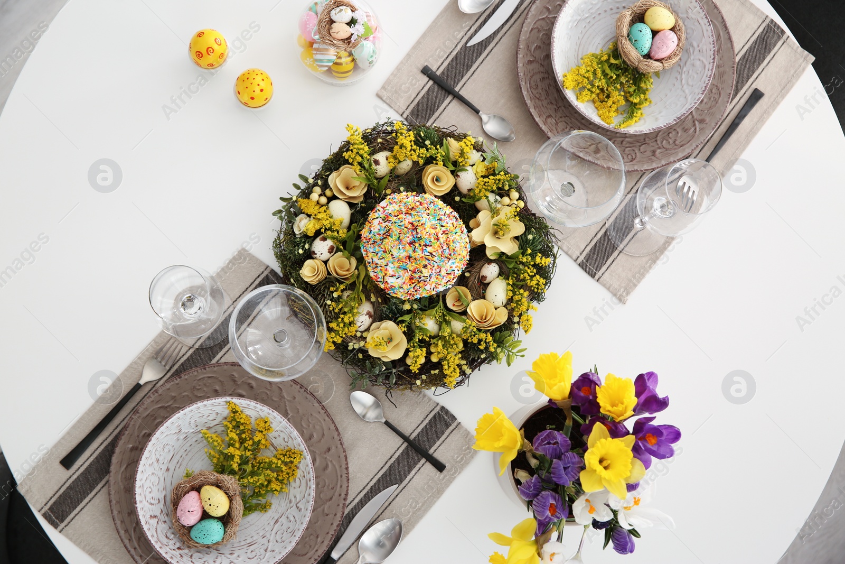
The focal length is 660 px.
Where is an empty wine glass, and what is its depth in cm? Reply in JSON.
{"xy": [666, 206], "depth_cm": 80.6}
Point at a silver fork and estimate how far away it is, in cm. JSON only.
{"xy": [147, 376], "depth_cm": 78.4}
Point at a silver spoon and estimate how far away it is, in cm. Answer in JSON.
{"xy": [378, 414], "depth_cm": 79.2}
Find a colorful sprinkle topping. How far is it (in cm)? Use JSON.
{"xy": [414, 245], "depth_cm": 66.2}
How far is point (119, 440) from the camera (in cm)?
75.7
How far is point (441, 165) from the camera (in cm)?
72.9
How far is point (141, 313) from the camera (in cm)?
80.2
